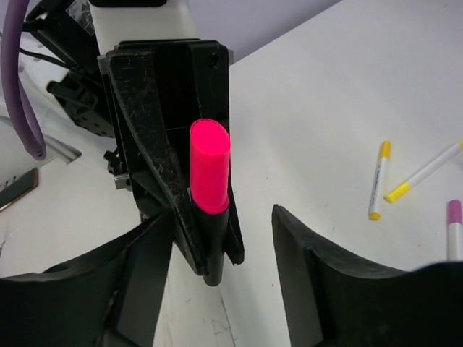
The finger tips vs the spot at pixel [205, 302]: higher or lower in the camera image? higher
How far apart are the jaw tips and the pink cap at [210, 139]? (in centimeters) 5 centimetres
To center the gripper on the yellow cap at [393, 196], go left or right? right
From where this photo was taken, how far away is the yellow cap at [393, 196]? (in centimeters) 37 centimetres
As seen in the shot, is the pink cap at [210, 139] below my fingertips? no
